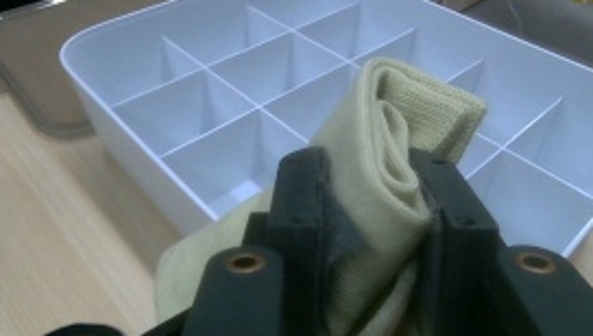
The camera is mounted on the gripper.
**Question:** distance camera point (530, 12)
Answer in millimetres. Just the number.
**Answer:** 1172

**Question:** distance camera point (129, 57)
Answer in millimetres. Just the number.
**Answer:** 345

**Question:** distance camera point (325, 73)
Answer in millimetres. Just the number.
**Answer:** 323

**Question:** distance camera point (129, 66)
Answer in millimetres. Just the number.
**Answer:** 348

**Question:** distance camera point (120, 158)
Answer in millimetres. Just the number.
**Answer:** 310

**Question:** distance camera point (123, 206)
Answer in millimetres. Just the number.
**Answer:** 313

